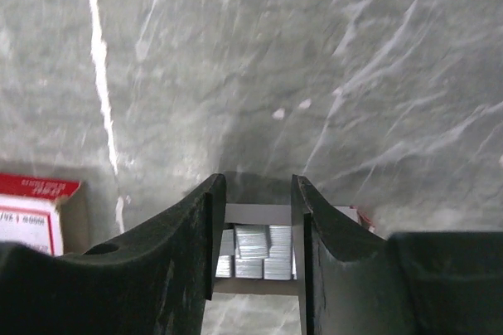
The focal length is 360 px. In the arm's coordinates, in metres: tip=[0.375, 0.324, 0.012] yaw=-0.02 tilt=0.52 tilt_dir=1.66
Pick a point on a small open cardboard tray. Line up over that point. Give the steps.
Small open cardboard tray: at (258, 213)
Going straight down, the gripper lands at: (258, 179)
Offset right in the picture ≈ -0.001 m
Offset up in the picture ≈ -0.014 m
Picture right, in the arm's axes = (cos(yaw), sin(yaw)) = (cos(-0.02), sin(-0.02)) = (1.000, -0.020)
Picture up, in the arm's axes = (-sin(yaw), cos(yaw)) = (0.020, 1.000)
Move = offset right * picture right + offset up * picture up = -0.001 * (1.000, -0.020) + (-0.014) * (0.020, 1.000) = (-0.001, -0.014) m
New position = tip + move = (0.375, 0.324) + (-0.001, -0.014) = (0.374, 0.310) m
Distance to move = sqrt((-0.001)^2 + (-0.014)^2) = 0.014 m
Already lined up (within 0.02 m)? 0.014 < 0.02, so yes
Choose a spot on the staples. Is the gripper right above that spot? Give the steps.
Staples: at (260, 242)
Going straight down, the gripper lands at: (258, 179)
Offset right in the picture ≈ 0.001 m
Offset up in the picture ≈ -0.026 m
Picture right, in the arm's axes = (cos(yaw), sin(yaw)) = (cos(-0.02), sin(-0.02)) = (1.000, -0.020)
Picture up, in the arm's axes = (-sin(yaw), cos(yaw)) = (0.020, 1.000)
Move = offset right * picture right + offset up * picture up = 0.001 * (1.000, -0.020) + (-0.026) * (0.020, 1.000) = (0.000, -0.026) m
New position = tip + move = (0.375, 0.324) + (0.000, -0.026) = (0.375, 0.298) m
Distance to move = sqrt(0.000^2 + (-0.026)^2) = 0.026 m
Lined up (within 0.02 m)? 0.026 >= 0.02, so no
